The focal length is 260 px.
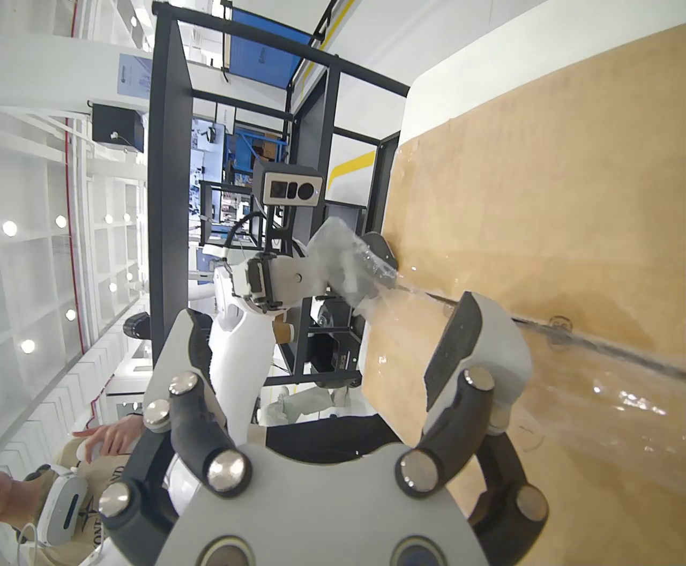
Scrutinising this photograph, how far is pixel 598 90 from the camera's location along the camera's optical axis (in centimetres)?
9.3

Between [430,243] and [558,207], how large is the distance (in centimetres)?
7.7

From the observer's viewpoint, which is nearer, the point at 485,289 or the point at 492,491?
the point at 492,491

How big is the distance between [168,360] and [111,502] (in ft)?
0.136

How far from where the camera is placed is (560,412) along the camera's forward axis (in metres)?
0.101

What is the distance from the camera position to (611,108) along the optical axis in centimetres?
8.8

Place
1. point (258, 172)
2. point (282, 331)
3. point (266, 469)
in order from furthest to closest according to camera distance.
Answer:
point (282, 331)
point (258, 172)
point (266, 469)

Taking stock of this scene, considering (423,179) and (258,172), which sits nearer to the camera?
(423,179)

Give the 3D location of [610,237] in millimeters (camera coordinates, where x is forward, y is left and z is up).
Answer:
(85, -95, 15)

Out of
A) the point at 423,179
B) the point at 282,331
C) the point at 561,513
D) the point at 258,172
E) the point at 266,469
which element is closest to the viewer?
the point at 266,469

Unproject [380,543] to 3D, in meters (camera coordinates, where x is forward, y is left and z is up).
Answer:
(0.045, -0.007, -0.047)

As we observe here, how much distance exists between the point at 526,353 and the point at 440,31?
172.4cm

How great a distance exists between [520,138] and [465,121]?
0.158 ft

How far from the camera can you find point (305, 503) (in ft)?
0.165

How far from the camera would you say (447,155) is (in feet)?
0.556

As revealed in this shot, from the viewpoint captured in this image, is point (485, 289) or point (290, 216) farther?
point (290, 216)

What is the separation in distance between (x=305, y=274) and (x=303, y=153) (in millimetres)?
623

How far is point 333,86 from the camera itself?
0.541m

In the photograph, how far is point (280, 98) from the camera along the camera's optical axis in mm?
3212

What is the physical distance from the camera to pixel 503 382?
0.075 meters

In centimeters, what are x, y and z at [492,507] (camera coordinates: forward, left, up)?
(6.5, -4.0, -5.9)

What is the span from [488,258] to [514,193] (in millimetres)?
33

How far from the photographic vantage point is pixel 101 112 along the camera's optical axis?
2.330m
